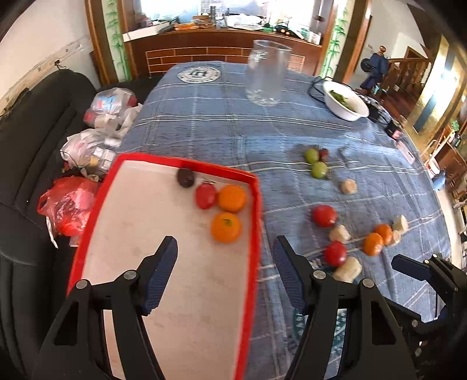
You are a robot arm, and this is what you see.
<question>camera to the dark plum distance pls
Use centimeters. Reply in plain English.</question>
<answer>I'd say 22.6cm.</answer>
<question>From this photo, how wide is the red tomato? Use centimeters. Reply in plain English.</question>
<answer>Roughly 2.6cm.</answer>
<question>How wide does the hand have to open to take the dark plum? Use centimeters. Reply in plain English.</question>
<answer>Around 2.4cm, I'd say.</answer>
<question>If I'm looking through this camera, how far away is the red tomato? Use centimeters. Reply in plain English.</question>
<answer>It's roughly 21.4cm from the lens.</answer>
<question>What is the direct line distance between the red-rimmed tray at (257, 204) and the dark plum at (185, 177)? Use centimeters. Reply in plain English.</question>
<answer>The distance is about 9.7cm.</answer>
